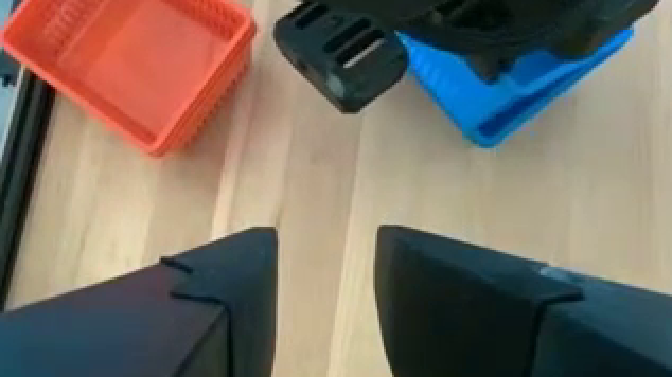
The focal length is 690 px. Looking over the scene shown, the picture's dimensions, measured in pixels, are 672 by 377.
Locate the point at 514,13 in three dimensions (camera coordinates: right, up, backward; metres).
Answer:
(0.065, 0.066, -0.260)

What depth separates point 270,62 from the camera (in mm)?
512

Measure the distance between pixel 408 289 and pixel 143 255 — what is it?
42.6cm

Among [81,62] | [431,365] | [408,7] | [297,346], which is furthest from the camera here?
[81,62]

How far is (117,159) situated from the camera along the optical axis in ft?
1.655

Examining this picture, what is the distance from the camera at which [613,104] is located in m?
0.479

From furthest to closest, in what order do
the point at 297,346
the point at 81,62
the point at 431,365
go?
1. the point at 81,62
2. the point at 297,346
3. the point at 431,365

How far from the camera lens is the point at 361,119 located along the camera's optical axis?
1.621 feet

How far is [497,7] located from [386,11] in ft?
0.245

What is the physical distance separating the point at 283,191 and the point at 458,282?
407 millimetres

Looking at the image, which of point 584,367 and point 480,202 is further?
point 480,202

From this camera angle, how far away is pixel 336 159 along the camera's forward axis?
49.0 cm

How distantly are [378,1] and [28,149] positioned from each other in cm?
38.1

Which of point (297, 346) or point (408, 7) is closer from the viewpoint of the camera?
point (408, 7)

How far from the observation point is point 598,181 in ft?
1.536

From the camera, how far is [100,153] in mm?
507

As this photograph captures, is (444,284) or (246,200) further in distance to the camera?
(246,200)

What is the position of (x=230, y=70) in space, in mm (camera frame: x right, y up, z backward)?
(-73, 81, -461)

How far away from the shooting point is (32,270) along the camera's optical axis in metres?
0.491

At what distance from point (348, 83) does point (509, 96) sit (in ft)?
0.451

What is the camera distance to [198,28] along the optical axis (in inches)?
19.82

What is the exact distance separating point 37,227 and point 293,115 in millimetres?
210

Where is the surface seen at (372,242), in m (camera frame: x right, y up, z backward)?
(0.023, -0.036, -0.474)
